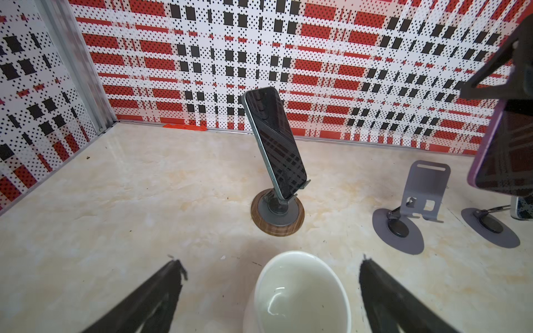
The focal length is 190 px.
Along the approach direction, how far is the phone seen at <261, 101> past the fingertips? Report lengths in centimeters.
About 20.0 centimeters.
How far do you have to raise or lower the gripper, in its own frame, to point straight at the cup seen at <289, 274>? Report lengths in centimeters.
In the tool frame, the vertical correction needed to align with the cup seen at <289, 274> is 9.4 centimeters down.
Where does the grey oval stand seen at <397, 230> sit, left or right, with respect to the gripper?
Easy: right.
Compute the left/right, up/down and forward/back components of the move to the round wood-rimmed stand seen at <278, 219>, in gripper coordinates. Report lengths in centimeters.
You'd move 1.6 centimeters to the right, 12.4 centimeters down and 17.2 centimeters forward.
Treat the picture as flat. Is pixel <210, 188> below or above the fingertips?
Pixel <210, 188> appears above the fingertips in the picture.
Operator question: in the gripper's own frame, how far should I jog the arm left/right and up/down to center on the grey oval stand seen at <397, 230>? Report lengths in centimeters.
The alignment correction needed for the grey oval stand seen at <397, 230> in the gripper's frame is 22.2 centimeters to the right and 15.4 centimeters down.
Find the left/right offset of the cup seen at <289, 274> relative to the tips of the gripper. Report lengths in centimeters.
About 2.1 centimeters to the right.
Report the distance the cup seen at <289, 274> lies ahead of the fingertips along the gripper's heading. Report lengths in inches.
About 2.4 inches, forward only.
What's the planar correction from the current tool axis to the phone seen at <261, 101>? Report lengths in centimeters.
The sideways and vertical offset from the gripper's axis to the phone seen at <261, 101> is 1.0 centimeters to the left and 4.6 centimeters up.
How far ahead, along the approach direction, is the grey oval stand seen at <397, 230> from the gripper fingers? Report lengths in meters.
It's 0.178 meters.
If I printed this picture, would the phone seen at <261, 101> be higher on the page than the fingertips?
Yes.
